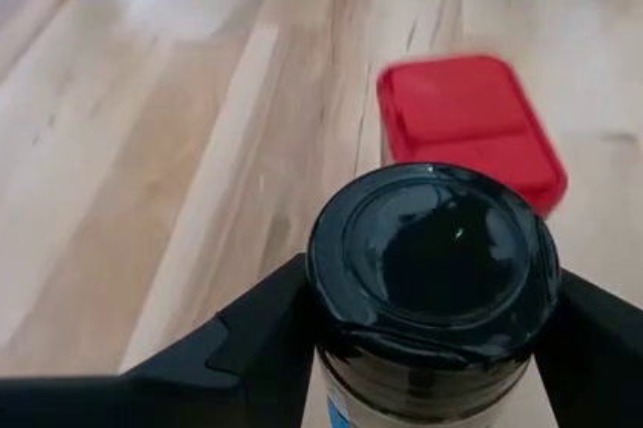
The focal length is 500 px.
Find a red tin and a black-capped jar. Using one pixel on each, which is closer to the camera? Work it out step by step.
Red tin: pixel (468, 121), depth: about 15.3 cm
Black-capped jar: pixel (433, 260), depth: about 8.3 cm
Depths: 8.3 < 15.3
Answer: black-capped jar
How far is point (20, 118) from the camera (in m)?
0.268
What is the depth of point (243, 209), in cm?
23.3
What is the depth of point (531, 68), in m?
0.292
